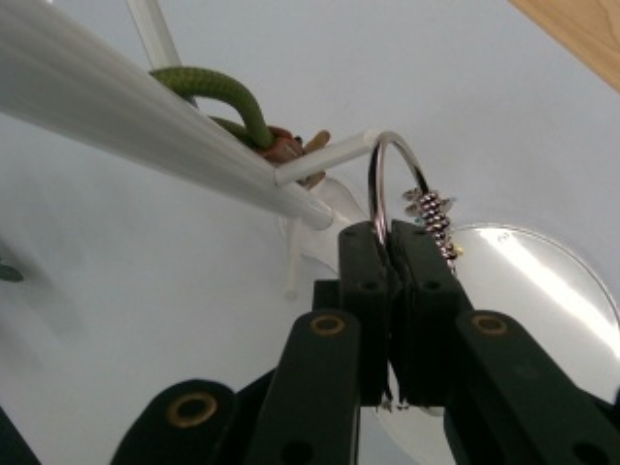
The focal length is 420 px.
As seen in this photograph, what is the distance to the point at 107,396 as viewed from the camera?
343 mm

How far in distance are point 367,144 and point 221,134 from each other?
0.046m

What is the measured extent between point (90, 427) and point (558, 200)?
389mm

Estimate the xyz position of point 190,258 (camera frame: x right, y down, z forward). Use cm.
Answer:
(-9.0, 2.0, 33.2)

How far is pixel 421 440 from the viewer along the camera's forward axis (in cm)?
26.9

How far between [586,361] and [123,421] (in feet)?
1.105

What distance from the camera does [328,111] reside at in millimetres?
311

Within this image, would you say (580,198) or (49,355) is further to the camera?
(49,355)

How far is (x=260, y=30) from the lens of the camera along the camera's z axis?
0.328 meters

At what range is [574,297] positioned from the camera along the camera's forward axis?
0.254 m

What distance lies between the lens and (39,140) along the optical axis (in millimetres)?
371

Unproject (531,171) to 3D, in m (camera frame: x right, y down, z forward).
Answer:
(0.150, -0.041, 0.273)

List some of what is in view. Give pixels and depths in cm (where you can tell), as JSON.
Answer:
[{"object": "green cord", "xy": [216, 95]}, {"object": "short white peg", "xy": [324, 161], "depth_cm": 14.7}, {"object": "beaded chain", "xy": [433, 214]}]

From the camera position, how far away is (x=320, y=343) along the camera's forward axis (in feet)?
0.222

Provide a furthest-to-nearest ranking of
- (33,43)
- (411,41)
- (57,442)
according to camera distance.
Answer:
(57,442) → (411,41) → (33,43)

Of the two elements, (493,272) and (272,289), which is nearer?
(493,272)

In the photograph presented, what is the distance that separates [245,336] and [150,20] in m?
0.241

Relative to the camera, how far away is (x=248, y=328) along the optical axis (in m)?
0.317
